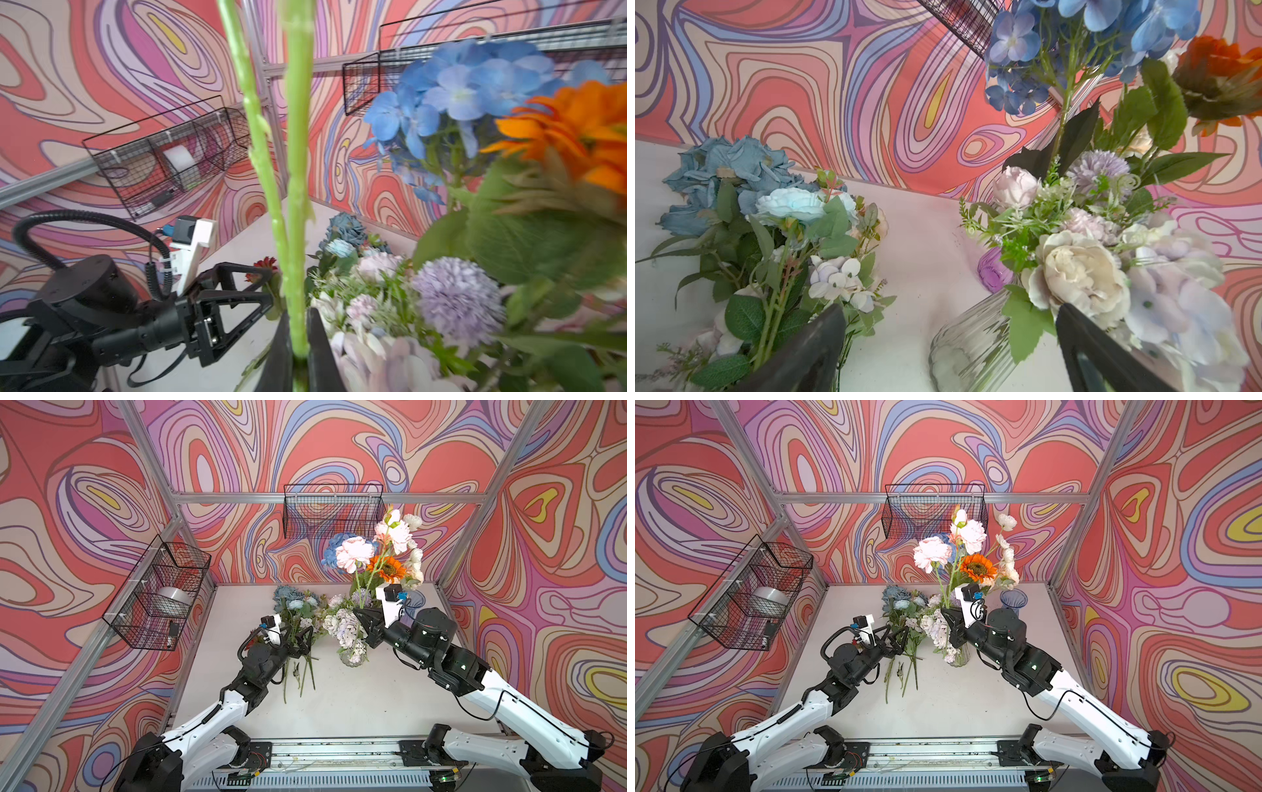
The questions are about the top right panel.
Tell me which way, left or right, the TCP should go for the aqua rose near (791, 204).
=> Left
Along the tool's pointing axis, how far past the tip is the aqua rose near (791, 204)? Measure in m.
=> About 0.152 m
